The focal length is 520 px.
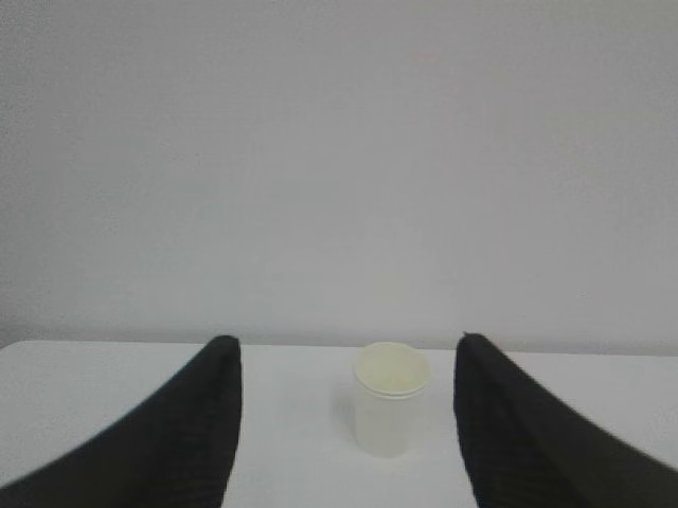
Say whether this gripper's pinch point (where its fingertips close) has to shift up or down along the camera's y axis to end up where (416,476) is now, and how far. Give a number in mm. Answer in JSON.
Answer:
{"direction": "down", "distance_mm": 183}

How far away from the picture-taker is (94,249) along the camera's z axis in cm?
60.6

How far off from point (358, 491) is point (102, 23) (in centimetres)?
47.9

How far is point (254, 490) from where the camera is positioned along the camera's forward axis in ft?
1.458

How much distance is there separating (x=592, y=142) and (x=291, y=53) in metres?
0.318

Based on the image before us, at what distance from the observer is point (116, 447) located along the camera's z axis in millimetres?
75

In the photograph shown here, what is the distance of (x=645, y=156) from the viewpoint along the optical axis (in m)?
0.546

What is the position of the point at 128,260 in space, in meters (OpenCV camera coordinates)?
(-0.247, 0.028, 0.614)

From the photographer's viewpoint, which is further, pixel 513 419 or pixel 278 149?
pixel 278 149

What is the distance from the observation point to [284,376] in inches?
22.92

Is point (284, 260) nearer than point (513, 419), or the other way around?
point (513, 419)

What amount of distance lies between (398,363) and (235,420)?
39.8 centimetres

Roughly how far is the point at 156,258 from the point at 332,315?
0.728ft

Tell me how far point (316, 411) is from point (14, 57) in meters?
0.453

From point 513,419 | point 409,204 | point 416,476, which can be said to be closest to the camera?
point 513,419

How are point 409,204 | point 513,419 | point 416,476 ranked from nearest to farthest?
1. point 513,419
2. point 416,476
3. point 409,204

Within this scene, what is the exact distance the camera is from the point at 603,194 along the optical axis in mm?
567

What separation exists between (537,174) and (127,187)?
440mm

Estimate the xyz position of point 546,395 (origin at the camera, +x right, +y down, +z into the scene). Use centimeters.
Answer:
(3.6, 2.7, 9.0)

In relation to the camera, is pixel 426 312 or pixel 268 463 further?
pixel 426 312

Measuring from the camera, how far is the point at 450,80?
0.509 metres

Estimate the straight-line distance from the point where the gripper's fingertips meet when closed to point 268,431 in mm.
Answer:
423

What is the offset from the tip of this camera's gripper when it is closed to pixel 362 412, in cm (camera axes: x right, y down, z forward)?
(1.9, 12.6, 34.9)

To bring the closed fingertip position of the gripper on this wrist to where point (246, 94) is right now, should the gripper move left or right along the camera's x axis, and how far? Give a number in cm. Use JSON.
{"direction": "left", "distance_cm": 9.4}

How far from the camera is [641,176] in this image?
0.557 metres

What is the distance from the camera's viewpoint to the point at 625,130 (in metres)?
0.533

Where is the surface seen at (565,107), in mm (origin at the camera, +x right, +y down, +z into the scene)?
(224, -129, 522)
